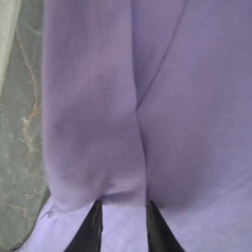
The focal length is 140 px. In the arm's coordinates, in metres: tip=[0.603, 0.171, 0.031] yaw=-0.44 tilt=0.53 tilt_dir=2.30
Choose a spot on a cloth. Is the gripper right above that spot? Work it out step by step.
Cloth: pixel (237, 109)
Going straight down, the gripper lands at: (127, 200)
Gap right in the picture ≈ 0.054 m
Gap up in the picture ≈ 0.064 m
Picture right, in the arm's axes = (cos(yaw), sin(yaw)) = (cos(-0.44), sin(-0.44)) = (0.905, -0.426)
Picture up, in the arm's axes = (-sin(yaw), cos(yaw)) = (0.426, 0.905)
Move = gap right · picture right + gap up · picture up = 0.054 · (0.905, -0.426) + 0.064 · (0.426, 0.905) = (0.076, 0.035) m
Goal = tip + move = (0.603, 0.171) + (0.076, 0.035) = (0.679, 0.206) m
Length of the move = √(0.076² + 0.035²) = 0.084 m
Lined up (within 0.02 m)? 0.084 ≥ 0.02, so no
